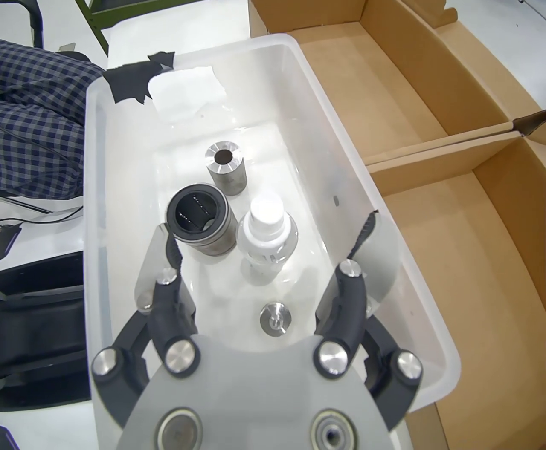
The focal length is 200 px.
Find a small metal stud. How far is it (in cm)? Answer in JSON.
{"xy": [276, 318], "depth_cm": 15.4}
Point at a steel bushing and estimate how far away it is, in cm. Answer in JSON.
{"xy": [224, 167], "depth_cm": 19.3}
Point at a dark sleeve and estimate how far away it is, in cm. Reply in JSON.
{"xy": [199, 223], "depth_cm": 21.1}
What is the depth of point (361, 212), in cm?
14.5
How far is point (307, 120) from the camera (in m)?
0.188
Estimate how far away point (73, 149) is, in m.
0.395
